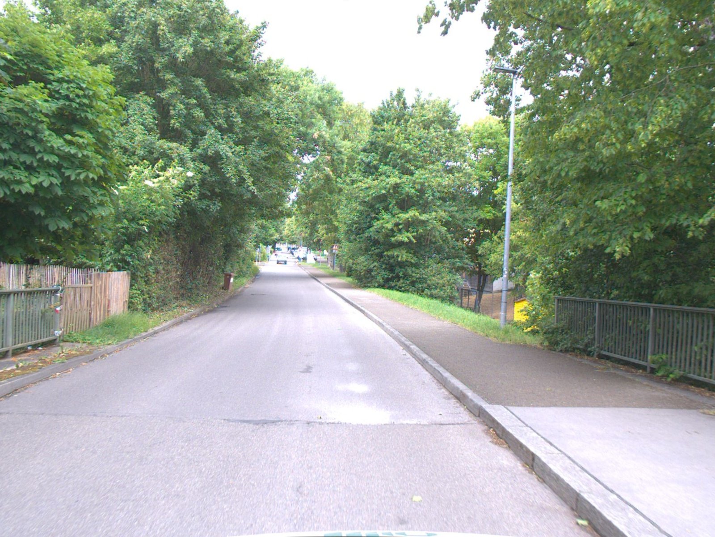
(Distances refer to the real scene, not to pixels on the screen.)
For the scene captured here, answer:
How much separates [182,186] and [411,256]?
84.1 ft

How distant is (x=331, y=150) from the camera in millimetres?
57400

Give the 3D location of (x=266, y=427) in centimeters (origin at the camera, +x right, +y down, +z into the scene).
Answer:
(-90, 150, 715)

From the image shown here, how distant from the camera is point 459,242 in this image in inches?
2015

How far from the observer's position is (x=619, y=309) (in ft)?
39.7

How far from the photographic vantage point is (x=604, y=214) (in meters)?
9.34

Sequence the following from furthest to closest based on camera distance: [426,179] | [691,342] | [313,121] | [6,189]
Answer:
[313,121], [426,179], [6,189], [691,342]

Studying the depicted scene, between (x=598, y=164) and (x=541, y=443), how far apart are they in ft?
15.7

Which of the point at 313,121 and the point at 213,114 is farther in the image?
the point at 313,121

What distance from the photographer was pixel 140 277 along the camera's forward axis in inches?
725

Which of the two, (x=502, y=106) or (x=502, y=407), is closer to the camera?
(x=502, y=407)

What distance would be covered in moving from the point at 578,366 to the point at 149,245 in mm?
11859

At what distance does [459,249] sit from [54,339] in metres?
36.0

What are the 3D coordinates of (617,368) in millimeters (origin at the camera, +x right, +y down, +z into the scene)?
(4075, 1490, 11383)

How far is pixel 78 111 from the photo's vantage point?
1199 centimetres

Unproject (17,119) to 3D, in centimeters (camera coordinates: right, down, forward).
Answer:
(-517, -216, 1086)

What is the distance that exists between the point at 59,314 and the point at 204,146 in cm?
1000

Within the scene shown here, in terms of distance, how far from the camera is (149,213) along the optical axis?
18.0 m

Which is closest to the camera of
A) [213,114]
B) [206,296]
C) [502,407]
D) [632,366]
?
[502,407]

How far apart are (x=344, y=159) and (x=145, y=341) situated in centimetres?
4240

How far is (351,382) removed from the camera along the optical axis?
1015cm

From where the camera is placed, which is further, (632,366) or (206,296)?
(206,296)

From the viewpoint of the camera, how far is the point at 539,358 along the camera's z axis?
12357 mm
